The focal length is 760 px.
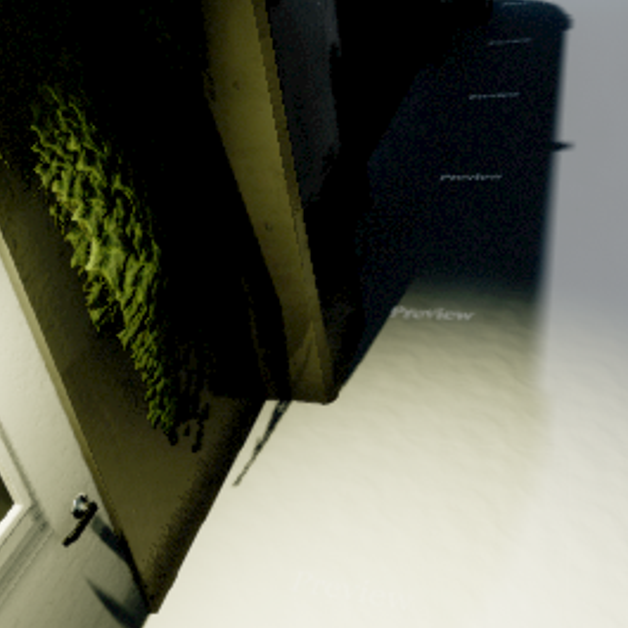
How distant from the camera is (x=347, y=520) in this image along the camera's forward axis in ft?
14.3

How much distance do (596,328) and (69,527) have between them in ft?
12.6

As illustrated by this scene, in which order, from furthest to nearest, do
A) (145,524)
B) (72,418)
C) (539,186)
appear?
(539,186)
(145,524)
(72,418)

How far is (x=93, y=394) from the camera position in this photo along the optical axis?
3.40m

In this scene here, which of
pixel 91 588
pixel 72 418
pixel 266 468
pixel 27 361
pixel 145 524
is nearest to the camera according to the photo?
pixel 27 361

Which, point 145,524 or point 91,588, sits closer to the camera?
point 91,588

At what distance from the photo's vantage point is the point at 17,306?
2.97m

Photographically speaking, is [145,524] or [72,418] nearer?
[72,418]

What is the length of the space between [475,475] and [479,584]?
2.52 feet

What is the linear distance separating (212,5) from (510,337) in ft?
10.3

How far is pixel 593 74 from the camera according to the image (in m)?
10.0

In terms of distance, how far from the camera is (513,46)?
11728 millimetres

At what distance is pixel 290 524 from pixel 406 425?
1.03 meters

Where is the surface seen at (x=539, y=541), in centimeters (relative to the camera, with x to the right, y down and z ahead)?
(117, 118, 407)

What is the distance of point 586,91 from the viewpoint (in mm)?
9565

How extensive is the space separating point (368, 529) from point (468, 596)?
665mm

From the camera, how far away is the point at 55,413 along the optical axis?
127 inches

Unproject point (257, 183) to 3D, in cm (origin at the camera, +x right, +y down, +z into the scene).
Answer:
(-34, -77, 440)

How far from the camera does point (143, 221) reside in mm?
3407

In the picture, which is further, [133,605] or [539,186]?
[539,186]

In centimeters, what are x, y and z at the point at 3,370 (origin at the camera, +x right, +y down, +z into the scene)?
(-121, 22, 291)

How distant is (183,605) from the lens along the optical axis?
4056mm

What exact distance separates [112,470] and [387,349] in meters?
2.63
